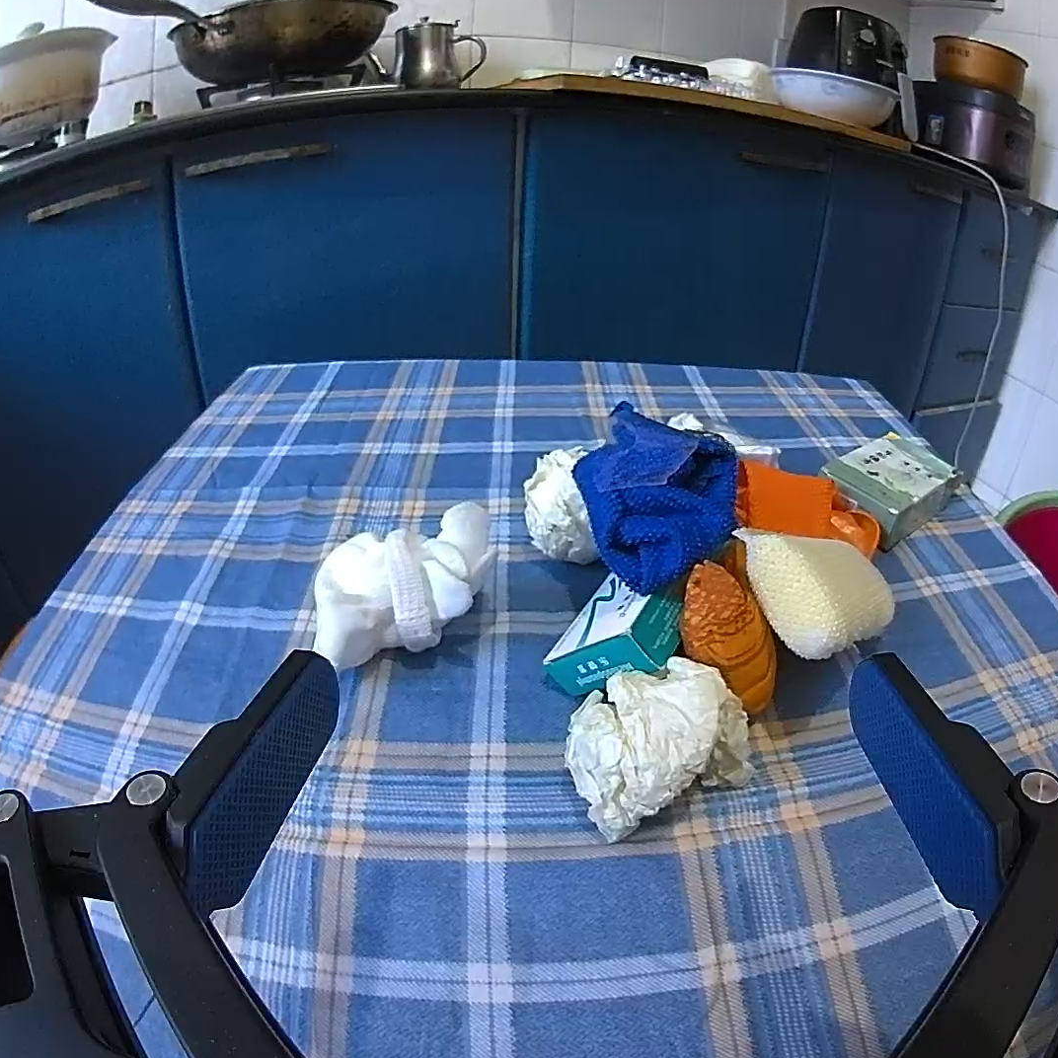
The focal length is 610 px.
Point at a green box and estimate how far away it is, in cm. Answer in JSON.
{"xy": [890, 477], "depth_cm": 32.1}
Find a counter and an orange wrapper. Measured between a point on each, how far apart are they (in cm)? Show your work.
Counter: at (436, 891), depth: about 15.0 cm
Orange wrapper: at (727, 630), depth: about 19.5 cm
Offset in the image plane: about 11.9 cm
Depth offset = 19.5 - 15.0 = 4.5 cm
Straight-line distance = sqrt(offset in the image plane^2 + depth offset^2) = sqrt(11.9^2 + 4.5^2) = 12.7 cm
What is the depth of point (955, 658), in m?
0.238
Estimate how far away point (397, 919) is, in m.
0.140
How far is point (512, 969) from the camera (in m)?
0.131
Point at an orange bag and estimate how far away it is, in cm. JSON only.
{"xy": [796, 498], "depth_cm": 28.8}
